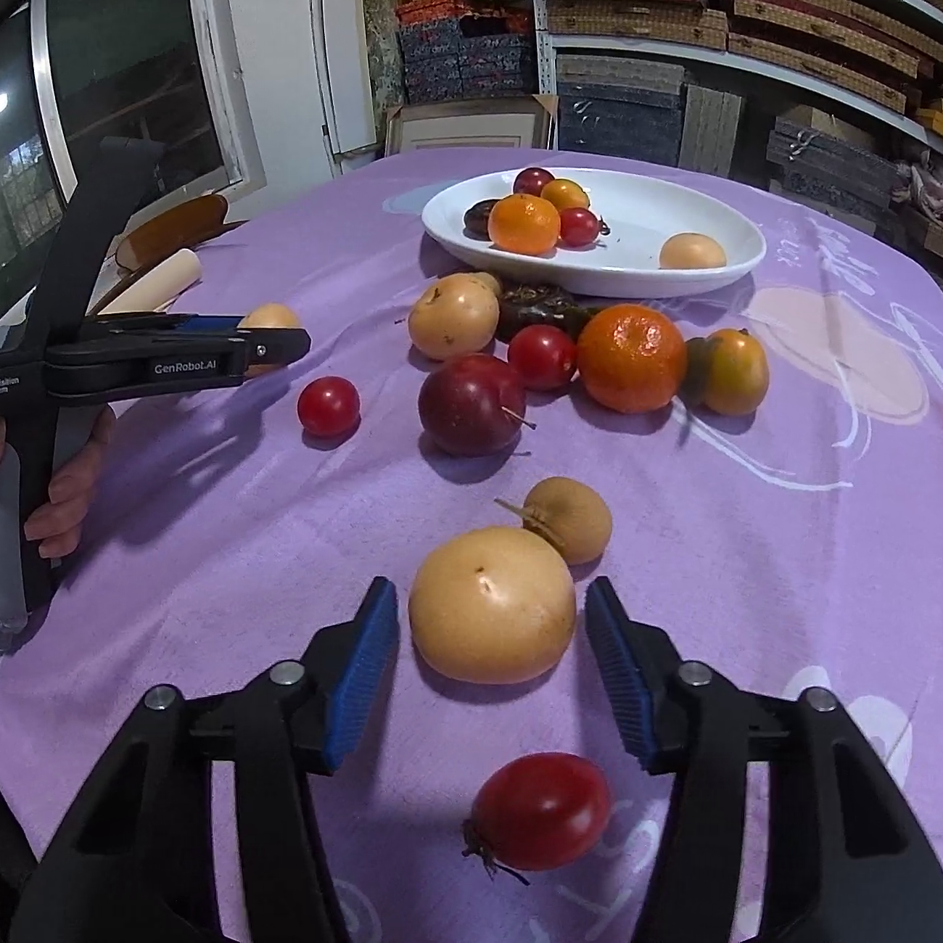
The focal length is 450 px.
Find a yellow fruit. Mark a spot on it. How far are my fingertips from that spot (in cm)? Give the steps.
Where the fingertips would meet: pixel (492, 599), depth ≈ 12.9 cm
Yellow fruit: pixel (492, 605), depth ≈ 10.2 cm
Forward = object depth - fingertip depth = 10.2 - 12.9 = -2.7 cm
Right of the fingertips ≈ 0.0 cm
Down from the fingertips ≈ -0.6 cm
Straight-line distance = √(forward² + right² + down²) = √((-2.7)² + 0.0² + (-0.6)²) = 2.8 cm
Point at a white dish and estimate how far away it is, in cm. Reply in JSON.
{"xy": [715, 269], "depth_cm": 20.3}
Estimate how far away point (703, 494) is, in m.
0.158
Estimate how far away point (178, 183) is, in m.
0.997
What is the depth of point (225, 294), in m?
0.322
